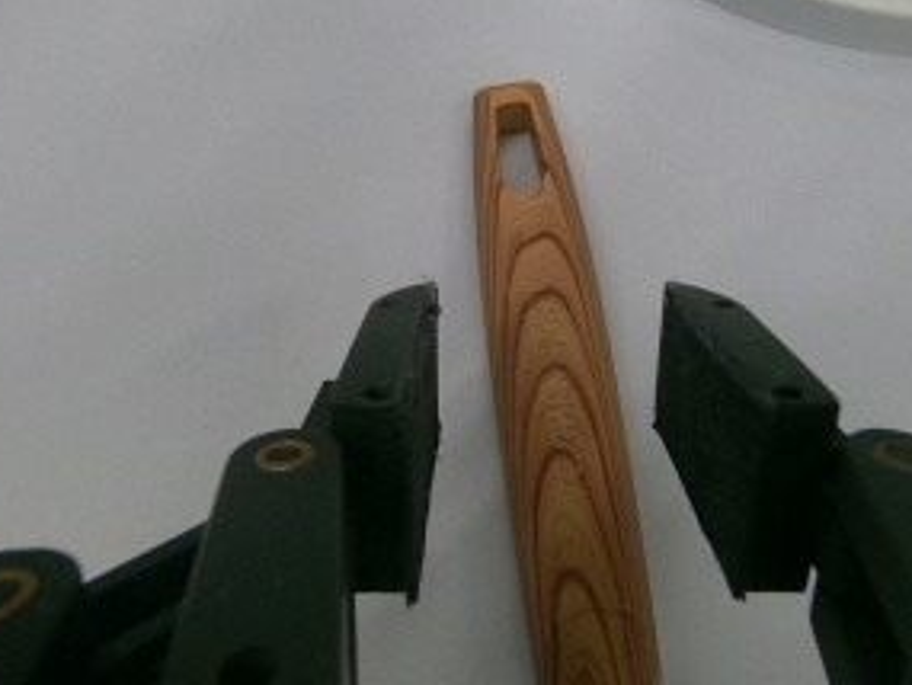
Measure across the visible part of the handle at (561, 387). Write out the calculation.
True span ≈ 2.3 cm
Opposite edges: (493, 397), (616, 379)
Span in the image = √((616 − 493)² + (397 − 379)²) = 124 px
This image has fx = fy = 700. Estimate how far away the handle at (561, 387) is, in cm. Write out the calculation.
Distance from the camera = focal length × true span / span in the image = 700 × 2.3 / 124 = 13.0 cm
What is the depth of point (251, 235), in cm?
15.1
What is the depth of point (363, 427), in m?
0.07
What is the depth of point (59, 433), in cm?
14.3
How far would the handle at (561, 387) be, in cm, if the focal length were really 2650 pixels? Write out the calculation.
Distance from the camera = focal length × true span / span in the image = 2650 × 2.3 / 124 = 49.2 cm
